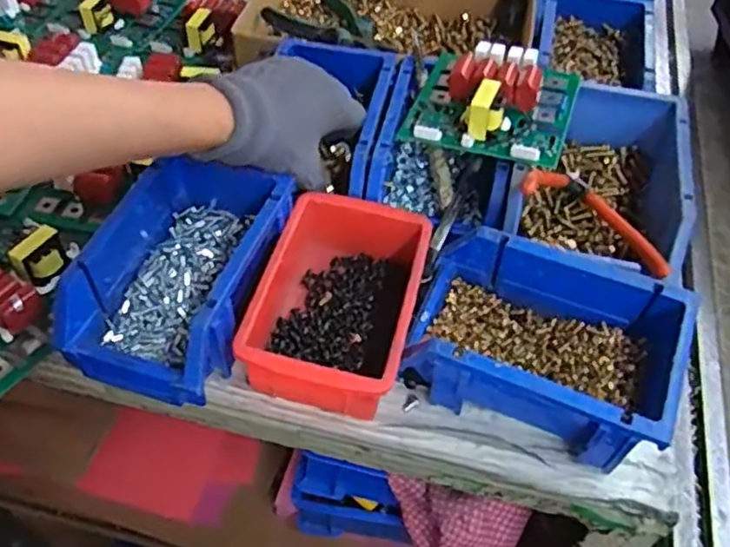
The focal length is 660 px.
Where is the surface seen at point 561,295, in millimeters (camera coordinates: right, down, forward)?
(130, 15, 435)

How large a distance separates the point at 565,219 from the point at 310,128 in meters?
0.214

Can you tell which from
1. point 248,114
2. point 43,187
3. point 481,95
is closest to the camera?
point 248,114

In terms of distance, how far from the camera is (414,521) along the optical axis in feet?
1.909

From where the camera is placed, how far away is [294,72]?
1.526 ft

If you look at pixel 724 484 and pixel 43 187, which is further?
pixel 43 187

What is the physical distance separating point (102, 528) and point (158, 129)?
1.811 feet

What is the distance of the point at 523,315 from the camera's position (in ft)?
1.488

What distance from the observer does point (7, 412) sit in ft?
2.588

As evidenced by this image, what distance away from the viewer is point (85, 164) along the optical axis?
365mm

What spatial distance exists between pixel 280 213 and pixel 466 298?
140 millimetres

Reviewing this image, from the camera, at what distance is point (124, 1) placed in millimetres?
702

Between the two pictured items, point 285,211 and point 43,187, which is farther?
point 43,187

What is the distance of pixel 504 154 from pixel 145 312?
0.892ft

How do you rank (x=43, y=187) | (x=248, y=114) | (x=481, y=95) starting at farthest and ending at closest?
(x=43, y=187), (x=481, y=95), (x=248, y=114)

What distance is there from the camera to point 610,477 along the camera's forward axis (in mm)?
403

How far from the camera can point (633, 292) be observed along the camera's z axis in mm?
406

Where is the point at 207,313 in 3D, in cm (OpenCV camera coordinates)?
(-9.1, 2.3, 38.1)

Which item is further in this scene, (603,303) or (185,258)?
(185,258)

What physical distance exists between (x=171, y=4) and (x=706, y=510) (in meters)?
0.695

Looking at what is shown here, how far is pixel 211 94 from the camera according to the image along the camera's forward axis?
16.00 inches

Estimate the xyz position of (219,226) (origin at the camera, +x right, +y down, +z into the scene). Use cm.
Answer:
(-10.9, -3.5, 49.3)

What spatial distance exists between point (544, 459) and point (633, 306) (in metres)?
0.111
